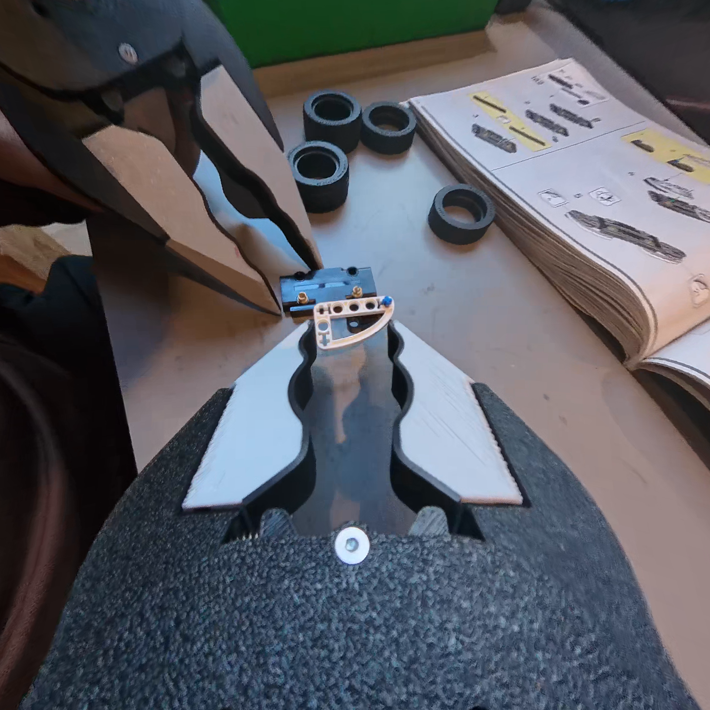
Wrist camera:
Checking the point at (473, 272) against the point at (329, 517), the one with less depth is the point at (329, 517).
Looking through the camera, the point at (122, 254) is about 0.186 meters away.
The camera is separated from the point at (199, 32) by 0.127 meters.
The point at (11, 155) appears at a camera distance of 0.128 meters.
